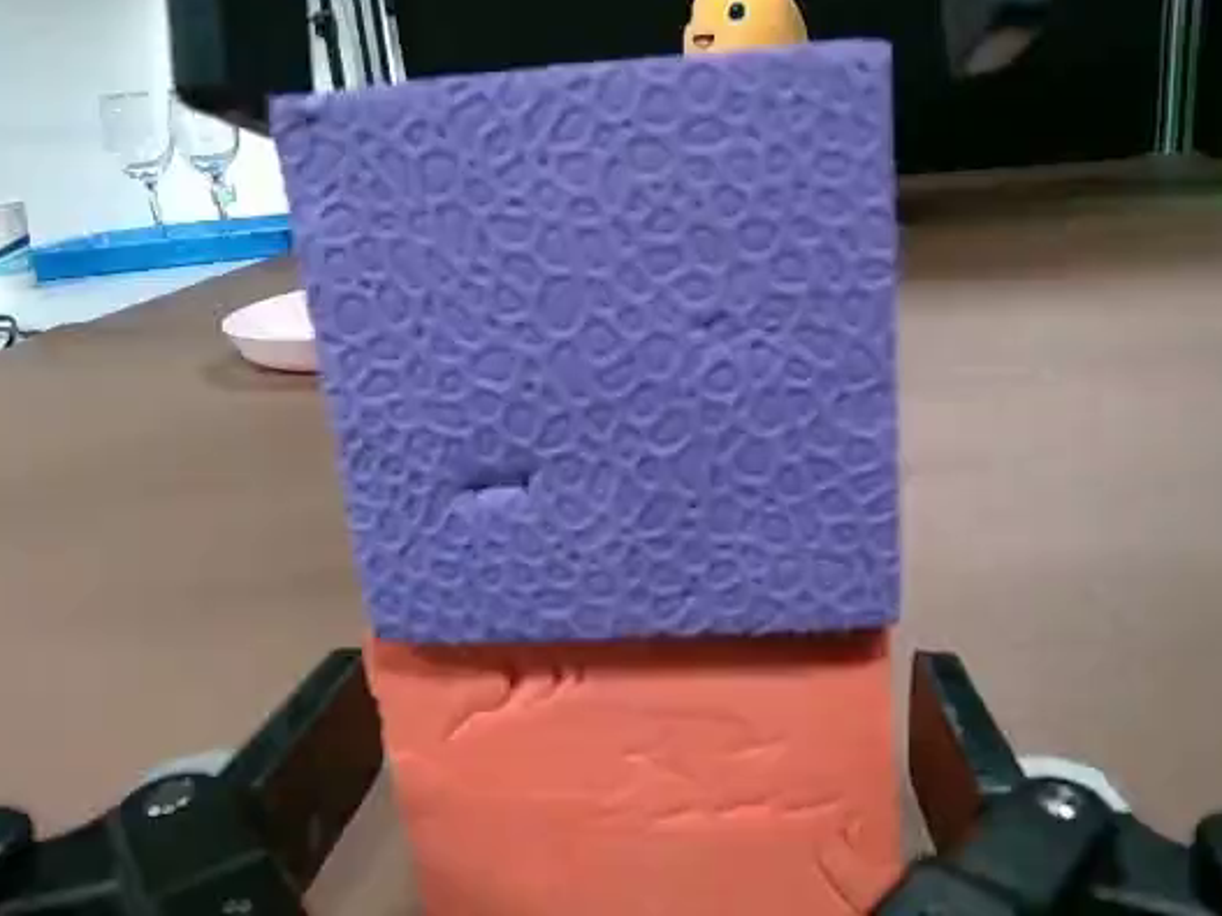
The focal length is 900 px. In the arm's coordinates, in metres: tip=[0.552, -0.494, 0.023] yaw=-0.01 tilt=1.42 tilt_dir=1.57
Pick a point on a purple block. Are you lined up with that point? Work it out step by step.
Purple block: at (606, 337)
Where the gripper would land if lowered straight down: (667, 785)
Gap right in the picture ≈ 0.005 m (measured parallel to the ground, though from here the point appears left of the landing spot)
Gap up in the picture ≈ -0.046 m (measured parallel to the ground, though from here the point appears above the landing spot)
Picture right, in the arm's axes = (cos(yaw), sin(yaw)) = (cos(-0.01), sin(-0.01)) = (1.000, -0.010)
Picture up, in the arm's axes = (-sin(yaw), cos(yaw)) = (0.010, 1.000)
Move = gap right · picture right + gap up · picture up = 0.005 · (1.000, -0.010) + (-0.046) · (0.010, 1.000) = (0.005, -0.046) m
Target = tip + move = (0.552, -0.494) + (0.005, -0.046) = (0.557, -0.540) m
Length of the move = √(0.005² + (-0.046)²) = 0.046 m
Lined up (within 0.02 m)? 0.046 ≥ 0.02, so no
